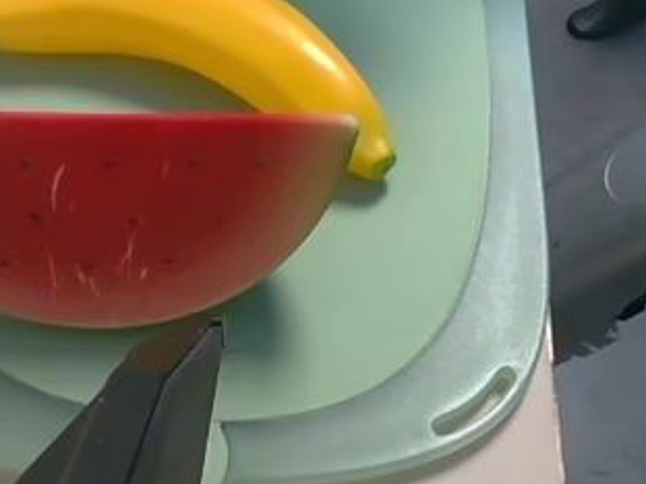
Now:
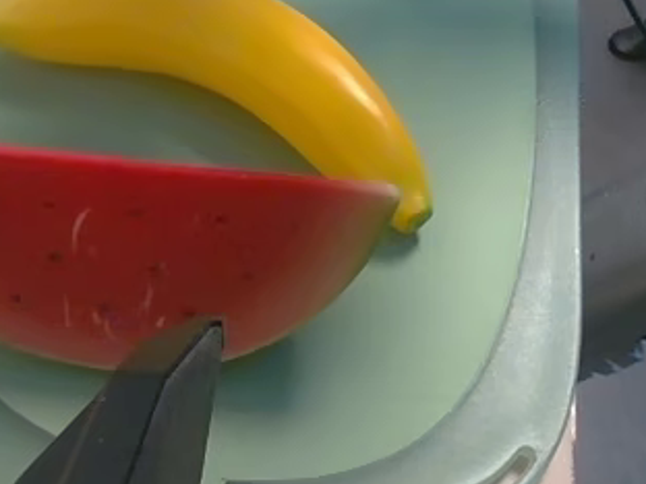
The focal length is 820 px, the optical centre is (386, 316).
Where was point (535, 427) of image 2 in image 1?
[512, 348]
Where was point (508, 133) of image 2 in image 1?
[464, 82]
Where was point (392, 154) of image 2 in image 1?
[352, 104]
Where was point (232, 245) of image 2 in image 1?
[205, 188]
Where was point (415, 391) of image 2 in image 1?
[394, 325]
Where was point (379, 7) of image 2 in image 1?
out of view
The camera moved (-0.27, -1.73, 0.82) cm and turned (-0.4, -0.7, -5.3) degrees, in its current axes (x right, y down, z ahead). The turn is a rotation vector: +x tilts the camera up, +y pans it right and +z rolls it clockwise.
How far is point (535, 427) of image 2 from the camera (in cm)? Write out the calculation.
In image 1: (512, 348)
Lens distortion: small
Without the rotation = (512, 348) rotated by (0.4, 0.7, 5.3) degrees = (519, 354)
Shift in y = 354 − 427 = -73 px
Pixels from centre = 354 − 316 = 38 px
Depth = (focal length × move down − pixels from centre × move ahead) / shift = (820 × (-1.73) − 38 × 0.82) / (-73) = (-1418.6 − 31.16) / (-73) = -1449.76 / (-73) = 19.9 cm
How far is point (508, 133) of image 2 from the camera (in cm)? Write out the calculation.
In image 1: (464, 82)
Lens distortion: small
Without the rotation = (464, 82) rotated by (0.4, 0.7, 5.3) degrees = (496, 84)
Shift in y = 84 − 133 = -49 px
Pixels from centre = 84 − 316 = -232 px
Depth = (focal length × move down − pixels from centre × move ahead) / shift = (820 × (-1.73) − (-232) × 0.82) / (-49) = (-1418.6 − (-190.24)) / (-49) = -1228.36 / (-49) = 25.1 cm
